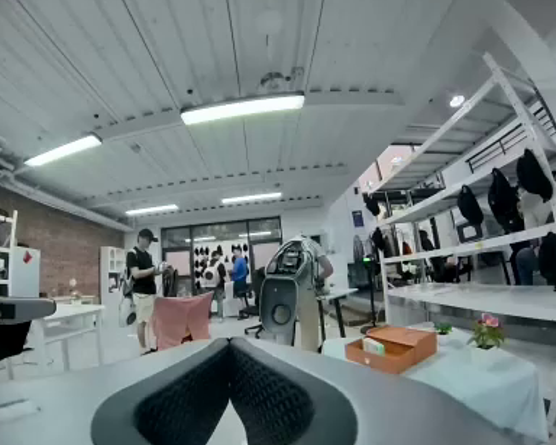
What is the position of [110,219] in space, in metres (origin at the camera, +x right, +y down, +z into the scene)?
(-4.027, -0.093, 4.358)

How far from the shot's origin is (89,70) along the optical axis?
52.31 inches

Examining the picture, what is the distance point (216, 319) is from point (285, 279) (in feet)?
11.814

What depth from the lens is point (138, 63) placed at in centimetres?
148.8

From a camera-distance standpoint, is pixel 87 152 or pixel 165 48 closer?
pixel 165 48

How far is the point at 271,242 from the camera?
5723 millimetres

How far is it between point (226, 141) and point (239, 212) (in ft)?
9.458

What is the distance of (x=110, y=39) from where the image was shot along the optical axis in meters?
1.168

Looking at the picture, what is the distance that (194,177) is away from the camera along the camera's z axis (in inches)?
154.60

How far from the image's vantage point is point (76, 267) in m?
3.377

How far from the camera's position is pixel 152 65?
1572 millimetres

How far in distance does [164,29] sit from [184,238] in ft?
16.339

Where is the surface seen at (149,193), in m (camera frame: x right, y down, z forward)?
(-2.595, -0.617, 3.969)

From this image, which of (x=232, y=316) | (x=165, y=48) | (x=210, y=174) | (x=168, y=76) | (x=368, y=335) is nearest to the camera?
(x=368, y=335)

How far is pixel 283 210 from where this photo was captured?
5921 millimetres

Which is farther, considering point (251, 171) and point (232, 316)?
point (232, 316)

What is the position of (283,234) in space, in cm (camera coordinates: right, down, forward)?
(13.7, 30.4, 579.0)

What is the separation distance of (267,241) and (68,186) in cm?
476.7

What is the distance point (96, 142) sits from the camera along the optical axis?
181.9 centimetres

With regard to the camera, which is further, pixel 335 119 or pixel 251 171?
pixel 251 171

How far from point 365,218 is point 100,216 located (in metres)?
6.828

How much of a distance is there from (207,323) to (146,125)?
7.799 feet

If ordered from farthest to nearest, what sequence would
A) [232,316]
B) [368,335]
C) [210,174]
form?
1. [232,316]
2. [210,174]
3. [368,335]
